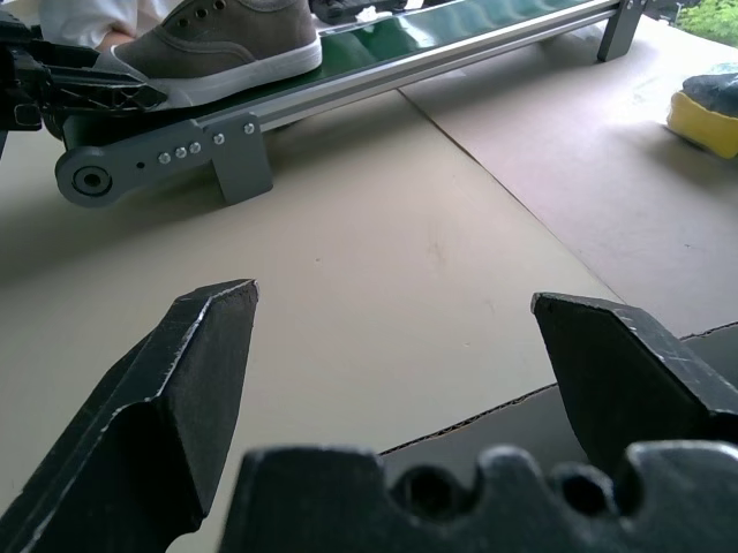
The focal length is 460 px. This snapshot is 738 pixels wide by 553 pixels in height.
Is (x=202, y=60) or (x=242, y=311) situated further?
(x=202, y=60)

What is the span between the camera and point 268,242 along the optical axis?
1.067 feet

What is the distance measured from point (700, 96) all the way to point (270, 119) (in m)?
0.34

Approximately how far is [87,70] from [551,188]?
0.33 metres

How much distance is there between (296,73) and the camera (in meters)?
0.33

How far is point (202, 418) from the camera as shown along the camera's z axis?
0.224 ft

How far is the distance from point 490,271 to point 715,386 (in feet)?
0.80

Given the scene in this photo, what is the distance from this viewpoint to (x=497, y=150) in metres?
0.40

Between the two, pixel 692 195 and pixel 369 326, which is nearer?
pixel 369 326

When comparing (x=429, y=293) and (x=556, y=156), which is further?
(x=556, y=156)

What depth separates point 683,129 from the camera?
1.238 feet

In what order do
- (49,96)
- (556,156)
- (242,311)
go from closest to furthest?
(242,311), (49,96), (556,156)

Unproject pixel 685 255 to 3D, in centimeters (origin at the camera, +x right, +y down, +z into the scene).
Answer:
(21.6, -1.4, 30.2)

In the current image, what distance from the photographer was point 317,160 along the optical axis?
1.305 feet

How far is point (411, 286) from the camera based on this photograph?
294 millimetres

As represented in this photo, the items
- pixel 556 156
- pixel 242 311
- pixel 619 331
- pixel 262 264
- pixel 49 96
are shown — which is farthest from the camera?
pixel 556 156

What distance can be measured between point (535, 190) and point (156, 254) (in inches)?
11.36

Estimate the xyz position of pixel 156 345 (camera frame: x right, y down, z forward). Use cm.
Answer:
(-3.1, 1.0, 6.7)

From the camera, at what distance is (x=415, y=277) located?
30.0 cm

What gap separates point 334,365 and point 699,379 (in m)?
0.20

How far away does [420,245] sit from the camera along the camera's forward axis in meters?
0.32

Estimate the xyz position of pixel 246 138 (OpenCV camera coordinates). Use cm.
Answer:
(-8.1, -9.5, 31.5)

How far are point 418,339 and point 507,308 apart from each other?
0.06m
